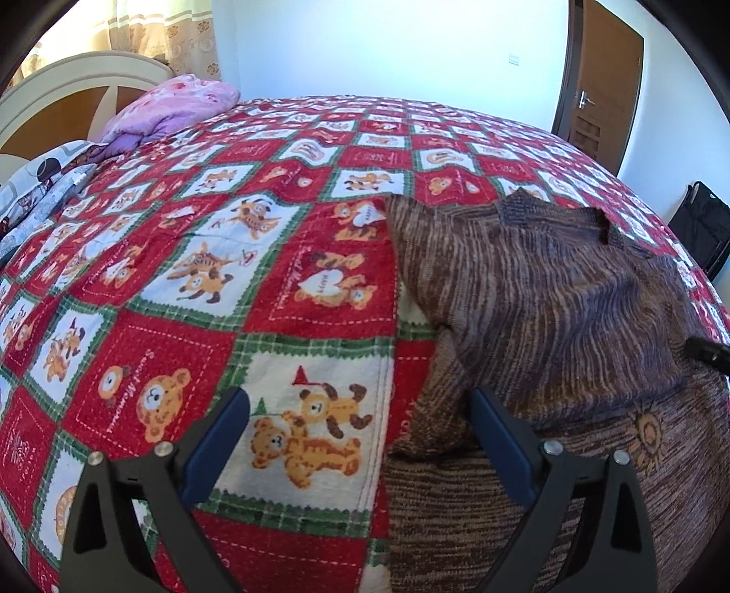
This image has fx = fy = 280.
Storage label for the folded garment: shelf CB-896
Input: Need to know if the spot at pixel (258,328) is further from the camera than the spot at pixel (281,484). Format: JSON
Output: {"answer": true}
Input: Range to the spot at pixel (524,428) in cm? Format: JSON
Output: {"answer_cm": 7.3}
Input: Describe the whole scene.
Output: A brown striped garment lies partly folded on a bed with a red, white and green patchwork cover printed with cartoon bears. A curved headboard and pink bedding are at the left, and a brown door stands at the back right. Dark gripper fingers reach in from the bottom of the view.
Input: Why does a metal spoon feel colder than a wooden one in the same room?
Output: Metal conducts heat away from your hand faster than wood does.
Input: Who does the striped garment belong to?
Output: The photo can't show who owns it.
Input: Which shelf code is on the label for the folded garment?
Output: CB-896
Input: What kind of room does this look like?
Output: A bedroom
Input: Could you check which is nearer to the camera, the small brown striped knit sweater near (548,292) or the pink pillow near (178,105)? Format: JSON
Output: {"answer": "small brown striped knit sweater"}
